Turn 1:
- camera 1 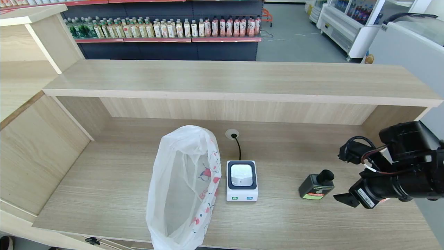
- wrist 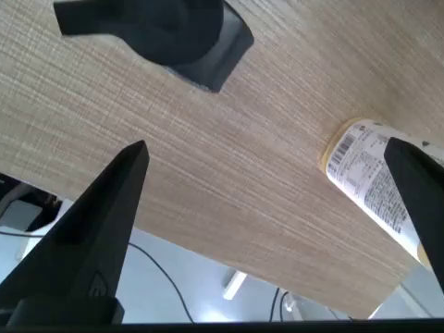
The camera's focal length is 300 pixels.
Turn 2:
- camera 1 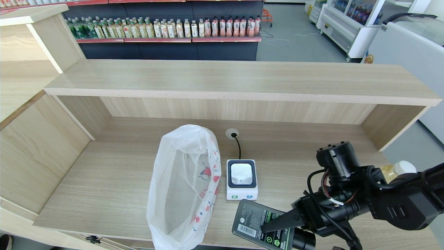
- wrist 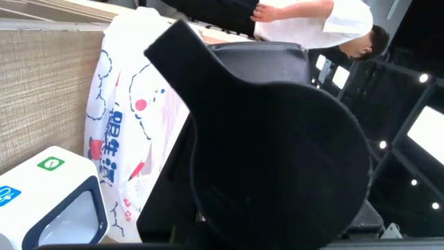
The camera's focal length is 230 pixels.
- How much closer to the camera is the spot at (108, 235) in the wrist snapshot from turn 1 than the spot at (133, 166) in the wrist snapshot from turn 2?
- 190 millimeters
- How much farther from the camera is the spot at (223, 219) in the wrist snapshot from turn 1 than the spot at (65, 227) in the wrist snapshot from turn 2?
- 71 millimeters
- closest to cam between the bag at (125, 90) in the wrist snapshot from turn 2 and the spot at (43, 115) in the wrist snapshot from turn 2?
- The spot at (43, 115) in the wrist snapshot from turn 2
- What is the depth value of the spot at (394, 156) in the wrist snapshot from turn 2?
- 3031 millimeters
